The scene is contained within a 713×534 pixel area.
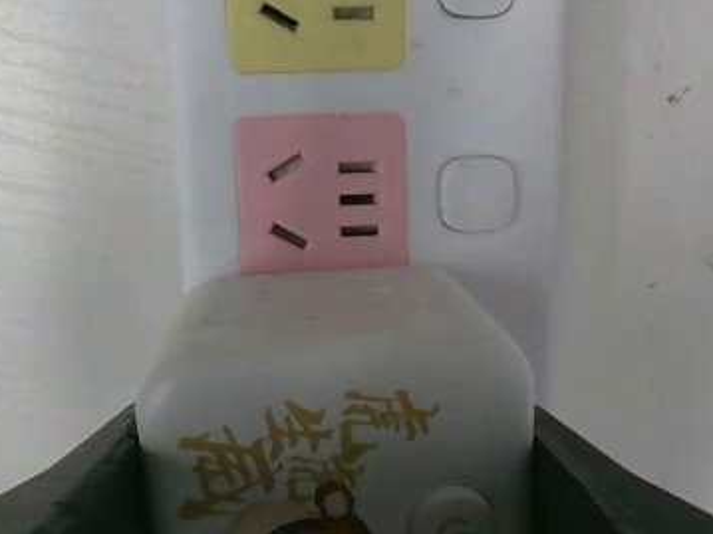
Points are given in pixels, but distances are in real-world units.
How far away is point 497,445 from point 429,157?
2.76 inches

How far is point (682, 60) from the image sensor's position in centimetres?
20.2

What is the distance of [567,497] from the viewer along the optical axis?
0.11 metres

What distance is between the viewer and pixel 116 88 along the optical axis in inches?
7.57

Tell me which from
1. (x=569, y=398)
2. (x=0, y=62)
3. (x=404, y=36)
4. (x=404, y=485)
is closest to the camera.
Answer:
(x=404, y=485)

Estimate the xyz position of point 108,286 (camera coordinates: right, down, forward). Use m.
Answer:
(-0.058, 0.005, 0.200)

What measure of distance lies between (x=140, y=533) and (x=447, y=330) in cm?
5.3

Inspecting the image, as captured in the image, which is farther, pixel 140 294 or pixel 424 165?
pixel 140 294

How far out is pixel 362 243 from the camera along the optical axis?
17.0cm

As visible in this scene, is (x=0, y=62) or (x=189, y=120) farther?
(x=0, y=62)

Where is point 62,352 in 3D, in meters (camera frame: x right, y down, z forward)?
(-0.070, 0.020, 0.201)

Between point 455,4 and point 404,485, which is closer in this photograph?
point 404,485

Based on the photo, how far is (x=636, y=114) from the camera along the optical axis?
0.666 feet

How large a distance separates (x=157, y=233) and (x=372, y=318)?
8.8cm

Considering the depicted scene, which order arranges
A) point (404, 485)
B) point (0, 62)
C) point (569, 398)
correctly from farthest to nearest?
1. point (569, 398)
2. point (0, 62)
3. point (404, 485)

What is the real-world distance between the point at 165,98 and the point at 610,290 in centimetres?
11.4

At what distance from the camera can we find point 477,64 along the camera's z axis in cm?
16.7

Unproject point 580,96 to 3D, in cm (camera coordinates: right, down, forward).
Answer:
(5.2, -3.9, 20.1)

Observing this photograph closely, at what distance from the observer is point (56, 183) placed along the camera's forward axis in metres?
0.20

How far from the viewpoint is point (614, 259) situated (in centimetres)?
20.9

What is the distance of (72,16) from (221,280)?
0.07 m

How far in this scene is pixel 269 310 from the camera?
0.448 feet

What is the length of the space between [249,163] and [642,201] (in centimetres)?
9.8
